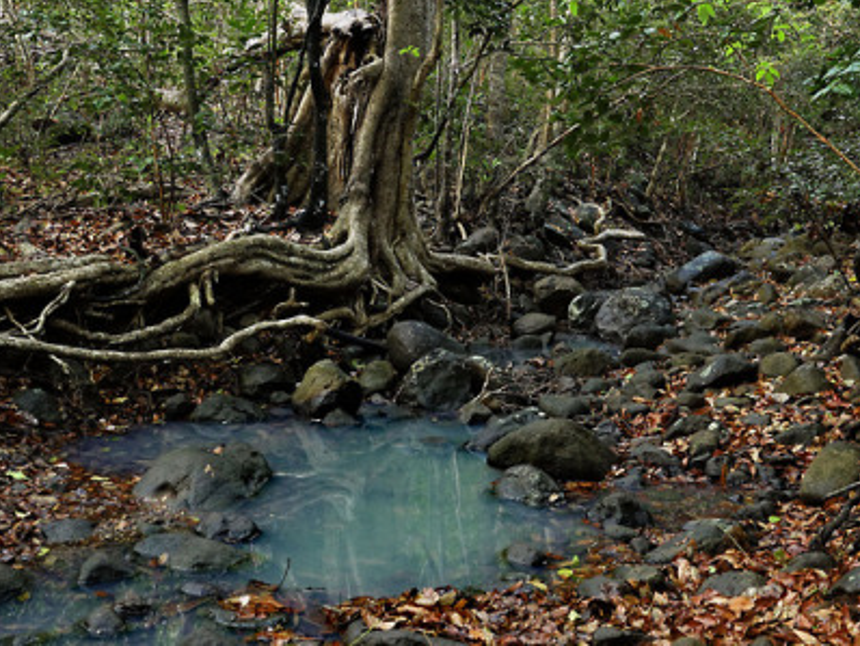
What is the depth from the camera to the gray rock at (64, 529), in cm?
527.9
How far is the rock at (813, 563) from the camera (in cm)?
441.4
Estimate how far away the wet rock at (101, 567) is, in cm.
479.7
